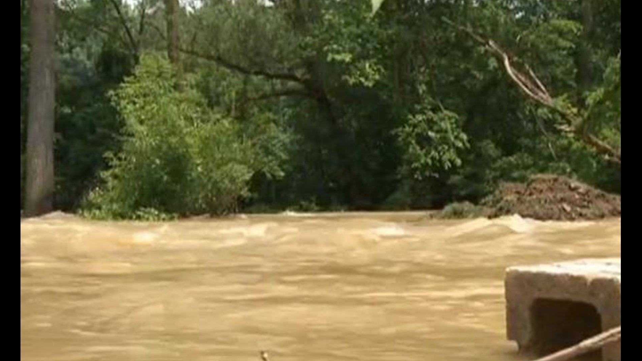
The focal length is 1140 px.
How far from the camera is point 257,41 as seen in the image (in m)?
23.1

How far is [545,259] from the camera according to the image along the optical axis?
865cm

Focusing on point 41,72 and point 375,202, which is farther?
point 375,202

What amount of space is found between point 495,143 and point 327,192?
3621mm

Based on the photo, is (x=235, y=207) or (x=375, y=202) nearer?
(x=235, y=207)

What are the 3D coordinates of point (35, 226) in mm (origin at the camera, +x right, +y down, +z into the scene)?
(-3325, 535, 13241)

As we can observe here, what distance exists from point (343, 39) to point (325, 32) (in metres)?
0.60

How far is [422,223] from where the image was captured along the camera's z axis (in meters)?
13.9

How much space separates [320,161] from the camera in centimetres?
2280

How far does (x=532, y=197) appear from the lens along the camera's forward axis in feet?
46.0

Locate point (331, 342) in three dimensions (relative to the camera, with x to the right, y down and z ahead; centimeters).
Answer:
(5, 69, 482)

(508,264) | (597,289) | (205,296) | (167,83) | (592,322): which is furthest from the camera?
(167,83)

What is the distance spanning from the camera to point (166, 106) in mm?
16687

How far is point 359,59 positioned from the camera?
21.0m

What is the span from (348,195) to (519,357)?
18387 millimetres

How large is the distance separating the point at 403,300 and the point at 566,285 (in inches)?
100

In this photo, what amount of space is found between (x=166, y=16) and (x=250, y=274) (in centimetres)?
1618

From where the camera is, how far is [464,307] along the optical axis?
5.98 m

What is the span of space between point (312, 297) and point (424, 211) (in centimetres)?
1215

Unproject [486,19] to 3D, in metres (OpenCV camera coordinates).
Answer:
(3.02, -2.93, 20.72)

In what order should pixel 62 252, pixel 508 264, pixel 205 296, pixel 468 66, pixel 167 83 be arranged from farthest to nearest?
pixel 468 66
pixel 167 83
pixel 62 252
pixel 508 264
pixel 205 296

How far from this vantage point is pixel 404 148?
68.6ft

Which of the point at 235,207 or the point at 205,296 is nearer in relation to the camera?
the point at 205,296
